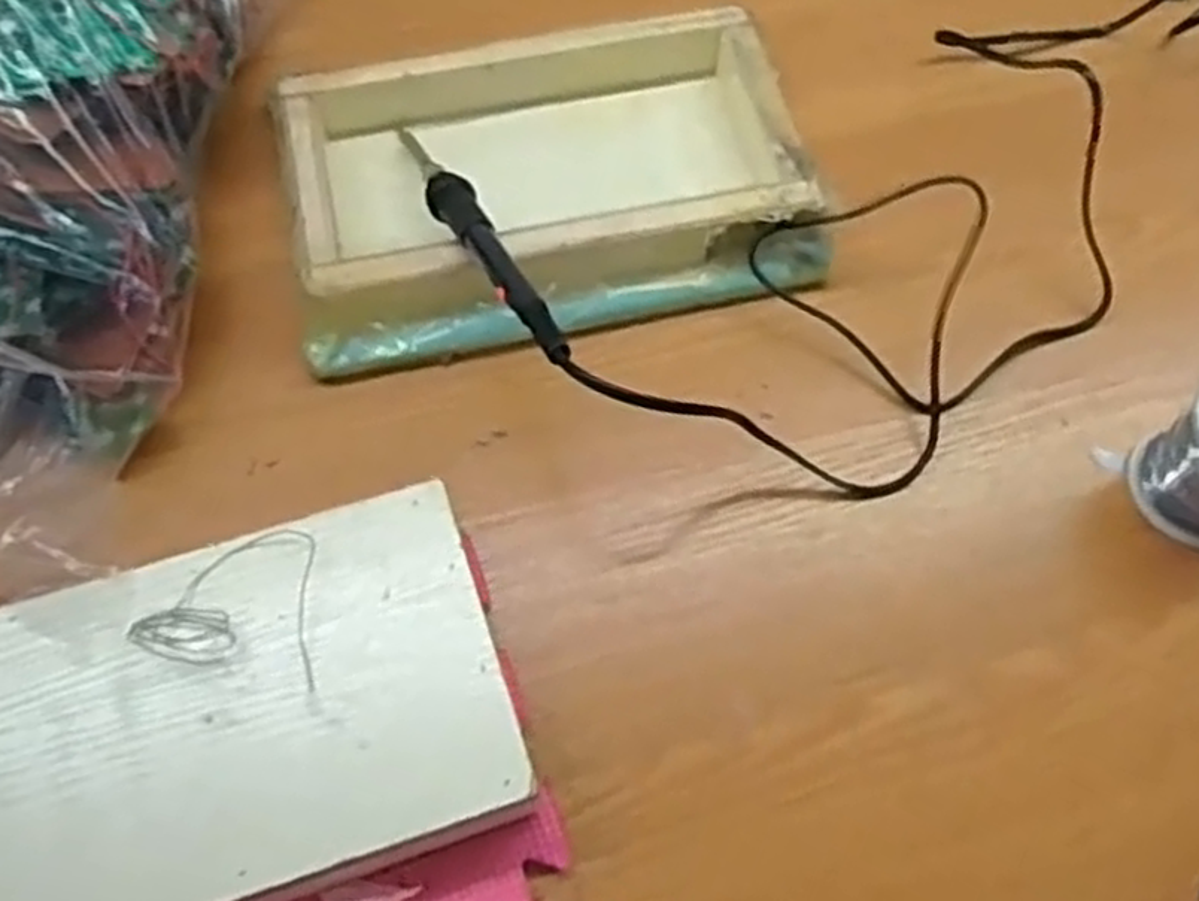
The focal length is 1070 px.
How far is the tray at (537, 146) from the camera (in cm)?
54.1
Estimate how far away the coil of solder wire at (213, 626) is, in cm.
41.5
